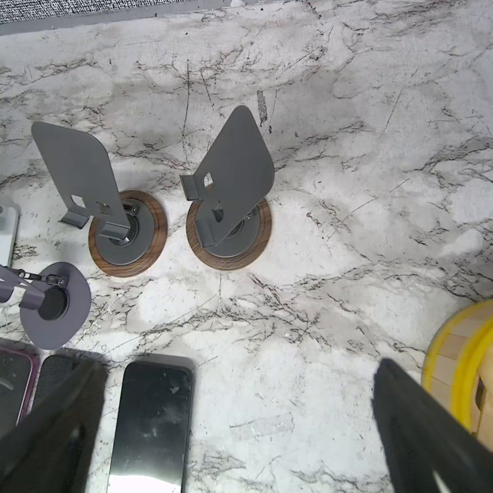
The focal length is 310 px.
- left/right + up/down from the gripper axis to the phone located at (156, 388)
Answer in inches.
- 3.2 in to the left, 7.8 in down.
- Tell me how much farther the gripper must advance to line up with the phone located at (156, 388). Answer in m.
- About 0.135 m.
